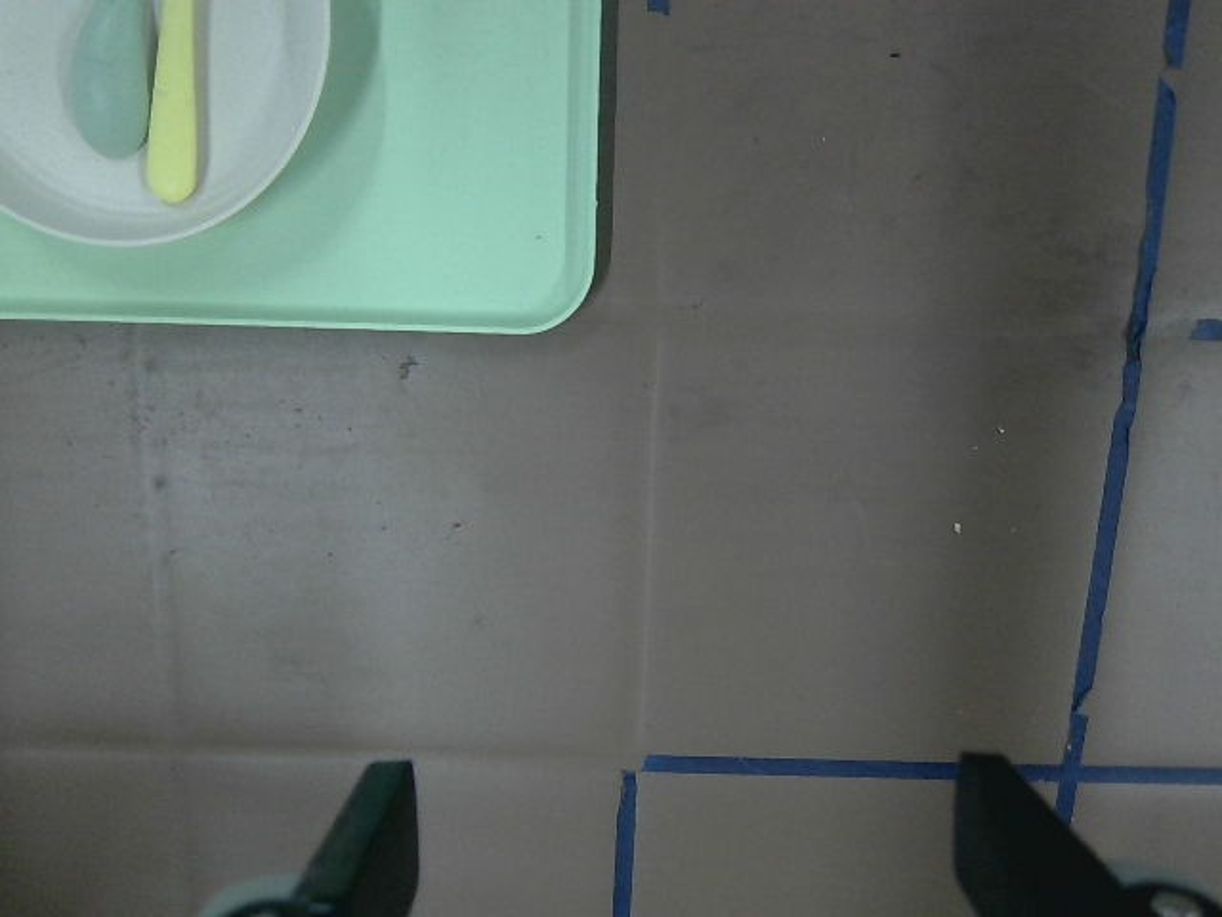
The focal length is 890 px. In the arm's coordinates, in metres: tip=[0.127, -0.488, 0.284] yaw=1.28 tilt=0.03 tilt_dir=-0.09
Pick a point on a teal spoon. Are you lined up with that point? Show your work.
Teal spoon: pixel (111, 62)
Spot straight below the gripper: (640, 501)
Gap right in the picture ≈ -0.231 m
Gap up in the picture ≈ 0.208 m
Picture right, in the arm's axes = (cos(yaw), sin(yaw)) = (cos(1.28), sin(1.28)) = (0.287, 0.958)
Picture up, in the arm's axes = (-sin(yaw), cos(yaw)) = (-0.958, 0.287)
Move = gap right × picture right + gap up × picture up = -0.231 × (0.287, 0.958) + 0.208 × (-0.958, 0.287) = (-0.266, -0.162) m
Target = tip + move = (0.127, -0.488) + (-0.266, -0.162) = (-0.139, -0.650) m
Distance to move = √((-0.266)² + (-0.162)²) = 0.311 m
Lined up (within 0.02 m)? 0.311 ≥ 0.02, so no
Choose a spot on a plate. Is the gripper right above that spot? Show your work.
Plate: pixel (264, 48)
Spot straight below the gripper: (640, 501)
Gap right in the picture ≈ -0.163 m
Gap up in the picture ≈ 0.212 m
Picture right, in the arm's axes = (cos(yaw), sin(yaw)) = (cos(1.28), sin(1.28)) = (0.287, 0.958)
Picture up, in the arm's axes = (-sin(yaw), cos(yaw)) = (-0.958, 0.287)
Move = gap right × picture right + gap up × picture up = -0.163 × (0.287, 0.958) + 0.212 × (-0.958, 0.287) = (-0.250, -0.095) m
Target = tip + move = (0.127, -0.488) + (-0.250, -0.095) = (-0.123, -0.583) m
Distance to move = √((-0.250)² + (-0.095)²) = 0.267 m
Lined up (within 0.02 m)? 0.267 ≥ 0.02, so no
